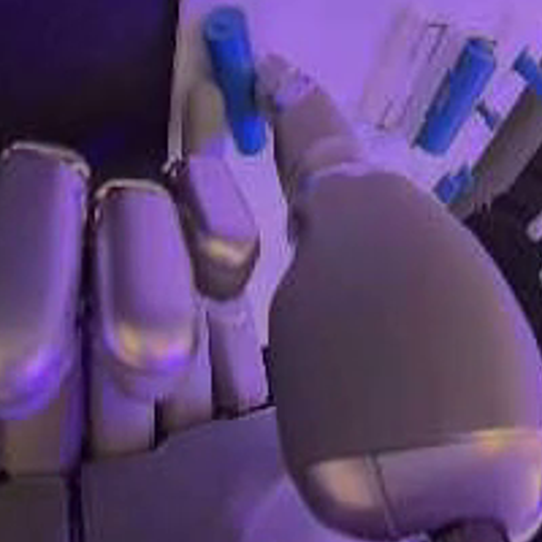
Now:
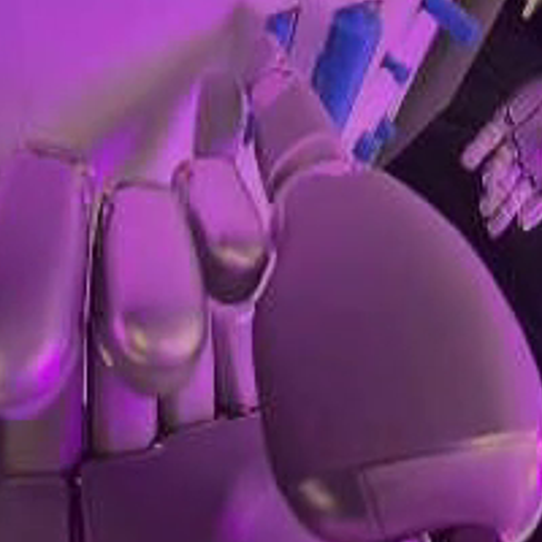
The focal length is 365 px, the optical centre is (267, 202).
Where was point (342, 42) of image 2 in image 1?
[469, 65]
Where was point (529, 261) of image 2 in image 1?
out of view
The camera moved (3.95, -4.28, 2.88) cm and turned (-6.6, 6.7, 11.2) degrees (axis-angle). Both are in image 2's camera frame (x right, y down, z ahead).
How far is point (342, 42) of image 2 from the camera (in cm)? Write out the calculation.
Match in image 1: (469, 65)
Lens distortion: too large to triangulate
Depth by eye ≈ 15.7 cm
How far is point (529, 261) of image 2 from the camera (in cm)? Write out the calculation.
Match in image 1: out of view, so can't triangulate
Depth by eye ≈ 106.1 cm
